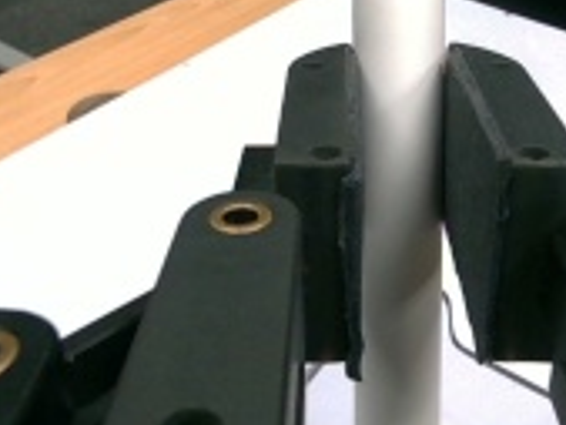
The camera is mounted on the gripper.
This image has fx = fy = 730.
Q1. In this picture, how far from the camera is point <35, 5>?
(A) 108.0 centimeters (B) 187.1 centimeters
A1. B

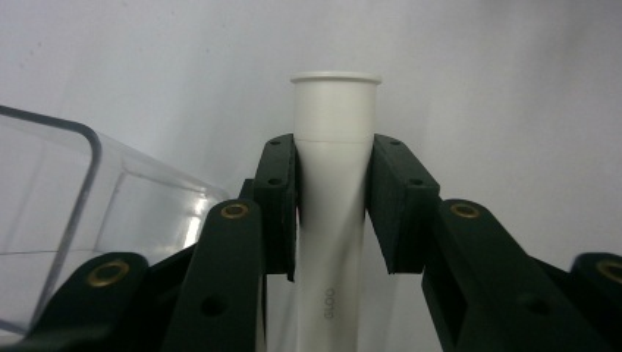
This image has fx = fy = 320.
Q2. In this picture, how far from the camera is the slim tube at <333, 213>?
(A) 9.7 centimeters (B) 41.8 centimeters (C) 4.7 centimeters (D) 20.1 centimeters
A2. A

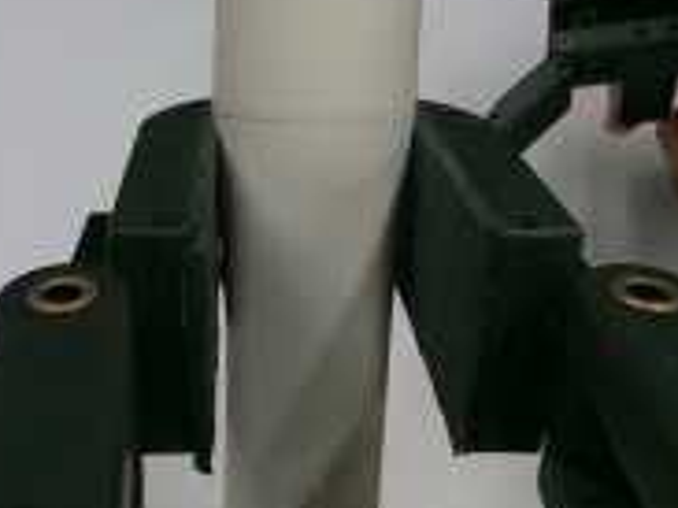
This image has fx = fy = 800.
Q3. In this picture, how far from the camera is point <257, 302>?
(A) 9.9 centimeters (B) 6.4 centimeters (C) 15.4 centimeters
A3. A

